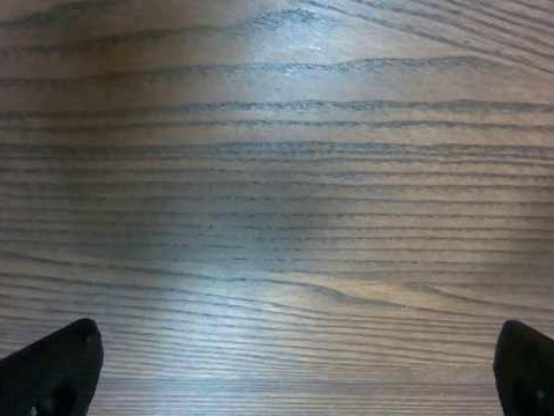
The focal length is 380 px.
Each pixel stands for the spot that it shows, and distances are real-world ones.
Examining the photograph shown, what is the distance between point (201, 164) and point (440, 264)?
0.455ft

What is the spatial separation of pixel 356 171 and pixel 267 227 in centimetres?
5.0

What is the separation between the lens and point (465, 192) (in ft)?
0.621

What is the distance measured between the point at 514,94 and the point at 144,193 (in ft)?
0.584

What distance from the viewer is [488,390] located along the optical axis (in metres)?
0.252

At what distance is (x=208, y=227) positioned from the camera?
176 mm

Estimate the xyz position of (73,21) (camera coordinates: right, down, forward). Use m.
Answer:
(-0.074, -0.068, 0.139)

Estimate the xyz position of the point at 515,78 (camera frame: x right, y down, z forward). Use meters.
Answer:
(0.112, -0.061, 0.170)

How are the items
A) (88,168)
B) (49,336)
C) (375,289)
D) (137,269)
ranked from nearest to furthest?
(49,336) → (88,168) → (137,269) → (375,289)

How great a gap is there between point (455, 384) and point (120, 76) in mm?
265

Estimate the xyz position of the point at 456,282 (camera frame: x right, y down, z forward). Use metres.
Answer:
(0.103, 0.043, 0.211)

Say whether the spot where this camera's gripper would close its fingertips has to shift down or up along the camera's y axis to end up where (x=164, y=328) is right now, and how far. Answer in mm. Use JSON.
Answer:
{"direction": "down", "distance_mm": 28}

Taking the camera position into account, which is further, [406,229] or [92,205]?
[406,229]

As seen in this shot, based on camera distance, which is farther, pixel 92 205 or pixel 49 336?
pixel 92 205

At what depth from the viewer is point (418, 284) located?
0.680 ft

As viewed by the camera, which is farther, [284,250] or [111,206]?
[284,250]

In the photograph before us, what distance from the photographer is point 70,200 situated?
163 millimetres

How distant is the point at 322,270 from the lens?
0.637 ft

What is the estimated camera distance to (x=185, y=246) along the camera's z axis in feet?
0.585

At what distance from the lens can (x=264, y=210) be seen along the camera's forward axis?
0.582 feet

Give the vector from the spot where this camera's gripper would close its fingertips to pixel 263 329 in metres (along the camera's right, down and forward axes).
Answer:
(-0.010, 0.032, 0.108)

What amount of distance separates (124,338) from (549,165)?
9.41 inches

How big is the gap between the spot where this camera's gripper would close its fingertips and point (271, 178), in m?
0.090

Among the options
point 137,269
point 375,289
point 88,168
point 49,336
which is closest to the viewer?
point 49,336

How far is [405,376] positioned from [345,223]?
0.393ft

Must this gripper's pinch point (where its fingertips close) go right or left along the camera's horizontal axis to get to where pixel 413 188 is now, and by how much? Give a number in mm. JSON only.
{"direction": "right", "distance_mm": 65}

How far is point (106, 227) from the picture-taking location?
0.170 m
